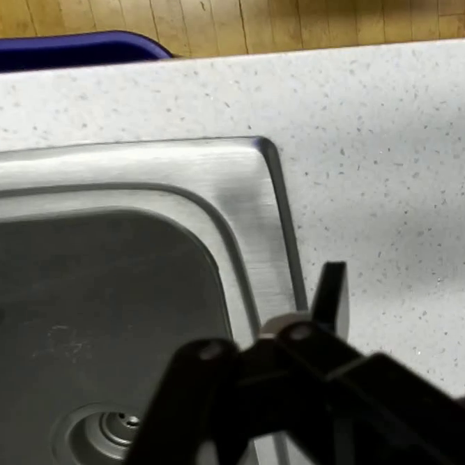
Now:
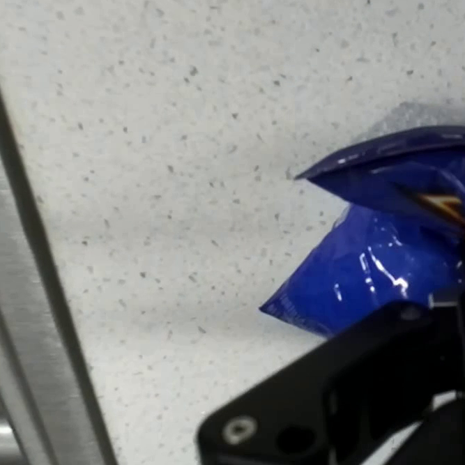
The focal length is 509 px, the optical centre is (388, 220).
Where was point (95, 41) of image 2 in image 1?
[371, 304]
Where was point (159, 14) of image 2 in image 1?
[409, 287]
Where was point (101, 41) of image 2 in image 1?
[374, 304]
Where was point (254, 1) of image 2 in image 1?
[462, 275]
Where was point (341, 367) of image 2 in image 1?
on the gripper
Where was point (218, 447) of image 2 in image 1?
on the gripper
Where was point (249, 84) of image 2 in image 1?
[456, 316]
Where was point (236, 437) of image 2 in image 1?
on the gripper
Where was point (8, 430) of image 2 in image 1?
out of view
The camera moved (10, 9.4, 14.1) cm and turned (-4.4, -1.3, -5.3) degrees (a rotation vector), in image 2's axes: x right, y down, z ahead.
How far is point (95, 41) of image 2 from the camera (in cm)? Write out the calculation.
Same point in image 1: (371, 304)
Lens distortion: small
Corrected for the turn = (371, 304) rotated by (4.4, 1.3, 5.3) degrees = (377, 263)
Parallax in x = 377 - 95 = 282 px
Pixels from centre = 377 - 388 = -11 px
Depth = (focal length · move right - pixels from centre · move ahead) / parallax = (509 · 10 - (-11) · 14.1) / 282 = (5090 - (-155.1)) / 282 = 5245.1 / 282 = 18.6 cm
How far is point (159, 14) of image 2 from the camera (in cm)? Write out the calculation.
Same point in image 1: (409, 287)
Lens distortion: small
Corrected for the turn = (409, 287) rotated by (4.4, 1.3, 5.3) degrees = (416, 250)
Parallax in x = 416 - 159 = 257 px
Pixels from centre = 416 - 388 = 28 px
Depth = (focal length · move right - pixels from centre · move ahead) / parallax = (509 · 10 - 28 · 14.1) / 257 = (5090 - 394.8) / 257 = 4695.2 / 257 = 18.3 cm
